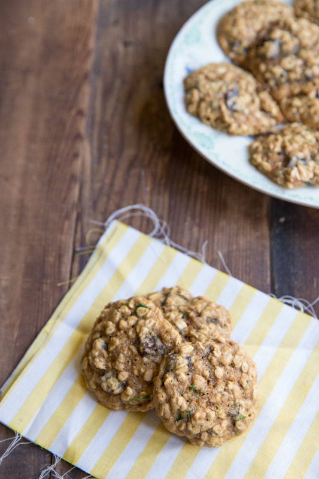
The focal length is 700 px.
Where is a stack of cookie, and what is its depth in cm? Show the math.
Pixel: (173, 365)
Opposite edges: (95, 322), (255, 411)
Span in pixels = √((255 − 95)² + (411 − 322)²) = 183 px
Real span ≈ 10.8 cm
Depth = focal length × real span / span in pixels = 700 × 10.8 / 183 = 41.3 cm
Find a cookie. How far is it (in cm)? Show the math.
Pixel: (127, 354)
Opposite edges: (111, 408), (144, 297)
Span in pixels = √((144 − 111)² + (408 − 297)²) = 116 px
Real span ≈ 6.8 cm
Depth = focal length × real span / span in pixels = 700 × 6.8 / 116 = 41.0 cm
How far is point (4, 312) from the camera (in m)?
0.469
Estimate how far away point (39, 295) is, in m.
0.471
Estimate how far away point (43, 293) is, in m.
0.471
